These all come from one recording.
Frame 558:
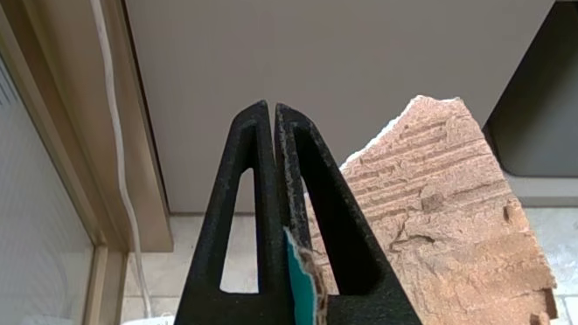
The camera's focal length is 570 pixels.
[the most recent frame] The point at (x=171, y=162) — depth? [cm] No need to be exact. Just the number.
77
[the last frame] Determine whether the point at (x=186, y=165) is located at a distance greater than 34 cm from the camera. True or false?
true
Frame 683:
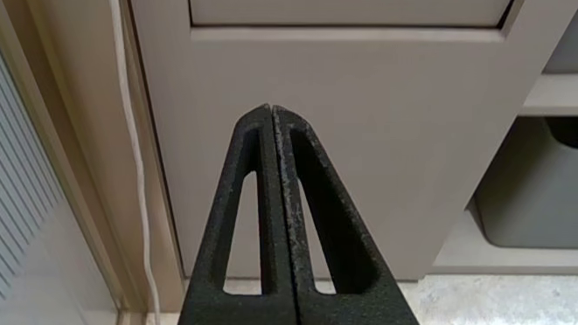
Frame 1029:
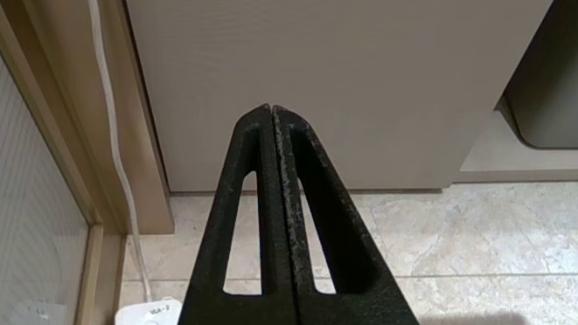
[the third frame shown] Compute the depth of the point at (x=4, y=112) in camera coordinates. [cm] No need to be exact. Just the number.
44
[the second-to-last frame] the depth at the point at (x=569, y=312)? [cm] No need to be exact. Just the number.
103
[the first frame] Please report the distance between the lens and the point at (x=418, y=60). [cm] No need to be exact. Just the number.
62
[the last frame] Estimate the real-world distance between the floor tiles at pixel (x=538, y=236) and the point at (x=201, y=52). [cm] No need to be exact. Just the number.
56
